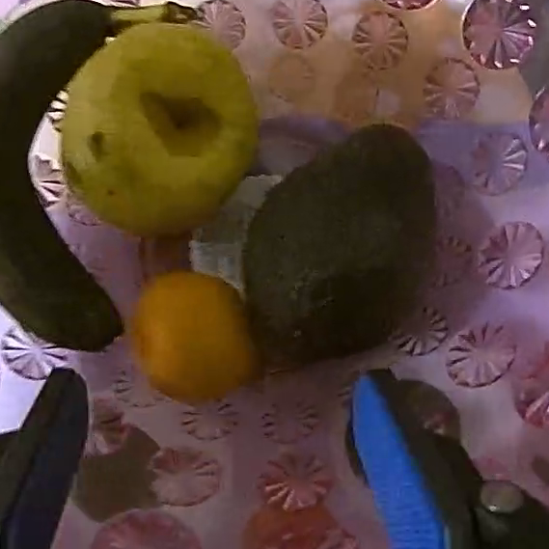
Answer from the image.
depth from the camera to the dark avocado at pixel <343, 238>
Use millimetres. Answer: 158
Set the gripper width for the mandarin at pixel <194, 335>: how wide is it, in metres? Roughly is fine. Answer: 0.04
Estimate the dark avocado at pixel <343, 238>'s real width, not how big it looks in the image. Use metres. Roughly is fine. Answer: 0.06
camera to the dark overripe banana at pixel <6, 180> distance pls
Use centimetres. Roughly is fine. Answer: 19
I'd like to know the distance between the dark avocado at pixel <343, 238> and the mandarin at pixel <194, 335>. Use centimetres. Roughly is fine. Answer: 5
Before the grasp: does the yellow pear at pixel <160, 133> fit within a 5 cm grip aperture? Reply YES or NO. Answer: NO
